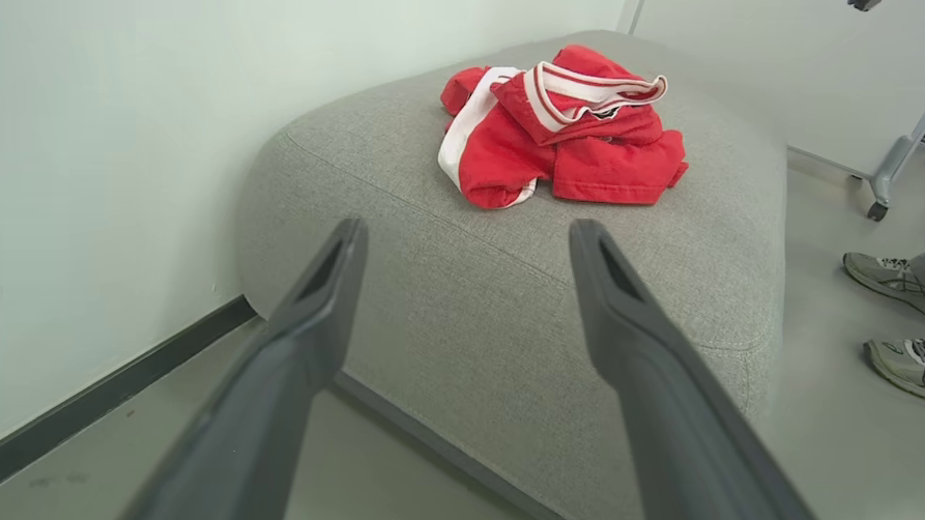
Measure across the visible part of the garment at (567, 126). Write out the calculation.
True span ≈ 21.0 cm
Opposite edges: (448, 130), (660, 123)
Span in the image = √((660 - 448)² + (130 - 123)²) = 212 px
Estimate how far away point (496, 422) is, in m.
0.444
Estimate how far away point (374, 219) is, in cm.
44.6
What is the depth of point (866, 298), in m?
1.147
